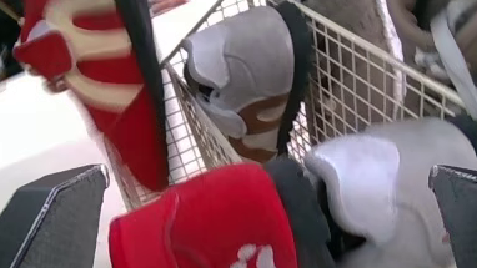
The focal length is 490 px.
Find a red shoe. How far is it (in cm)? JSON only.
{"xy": [88, 30], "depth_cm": 23.4}
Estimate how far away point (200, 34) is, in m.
0.265
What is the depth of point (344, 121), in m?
0.294
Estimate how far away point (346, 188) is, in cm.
15.7
